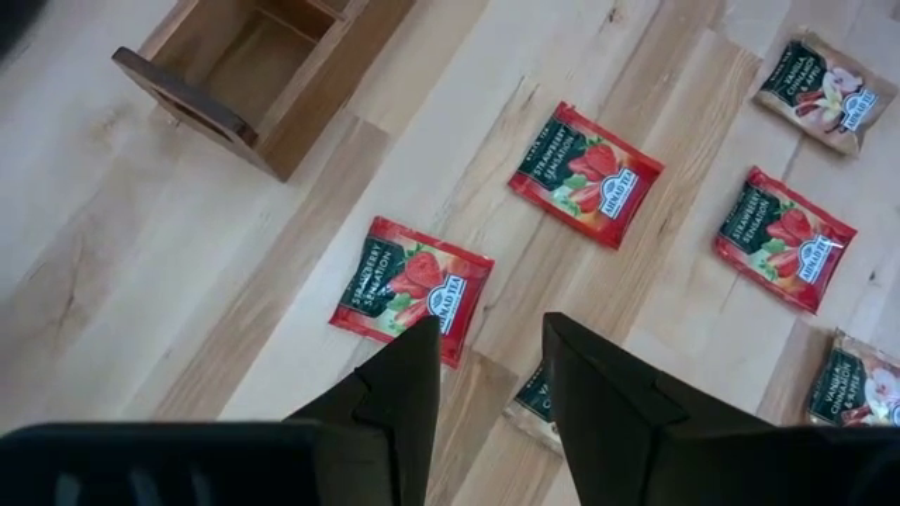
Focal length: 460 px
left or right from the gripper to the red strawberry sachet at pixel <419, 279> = left
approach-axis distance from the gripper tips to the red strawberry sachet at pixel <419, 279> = 140 millimeters
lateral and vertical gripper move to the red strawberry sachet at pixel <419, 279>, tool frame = left: 29 millimeters, down: 43 millimeters
